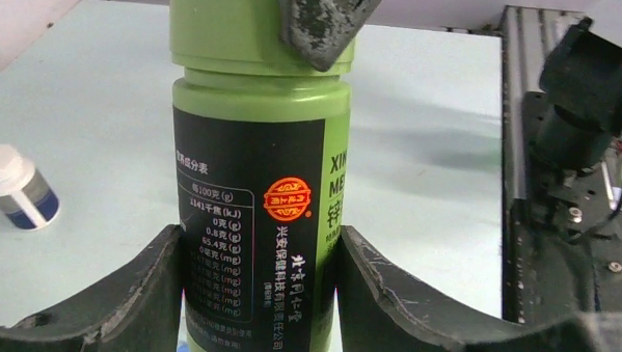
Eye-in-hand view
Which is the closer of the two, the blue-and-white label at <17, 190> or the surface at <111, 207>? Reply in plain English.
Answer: Of the blue-and-white label at <17, 190> and the surface at <111, 207>, the one in front from the camera's view is the blue-and-white label at <17, 190>.
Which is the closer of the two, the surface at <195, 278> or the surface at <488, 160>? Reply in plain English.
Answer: Of the surface at <195, 278> and the surface at <488, 160>, the one in front from the camera's view is the surface at <195, 278>.
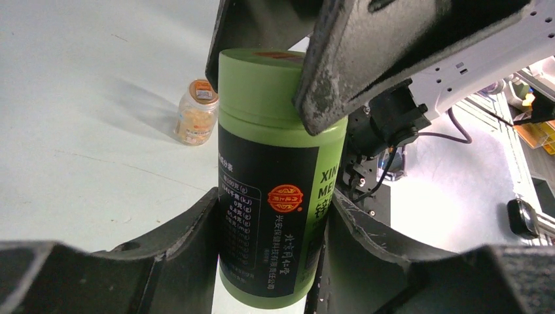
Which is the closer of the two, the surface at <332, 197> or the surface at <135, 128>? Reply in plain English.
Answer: Of the surface at <332, 197> and the surface at <135, 128>, the one in front from the camera's view is the surface at <332, 197>.
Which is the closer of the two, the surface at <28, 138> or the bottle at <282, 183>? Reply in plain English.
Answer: Of the surface at <28, 138> and the bottle at <282, 183>, the one in front from the camera's view is the bottle at <282, 183>.
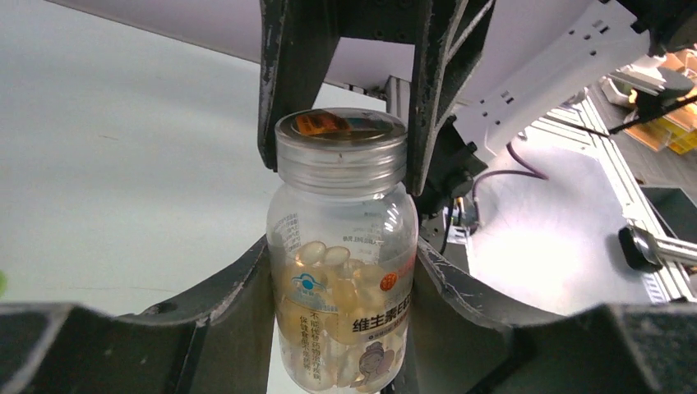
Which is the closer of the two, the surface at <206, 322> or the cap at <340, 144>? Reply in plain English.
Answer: Of the surface at <206, 322> and the cap at <340, 144>, the one in front from the camera's view is the surface at <206, 322>.
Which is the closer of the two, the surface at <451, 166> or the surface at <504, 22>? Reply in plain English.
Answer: Of the surface at <451, 166> and the surface at <504, 22>, the one in front from the camera's view is the surface at <451, 166>.
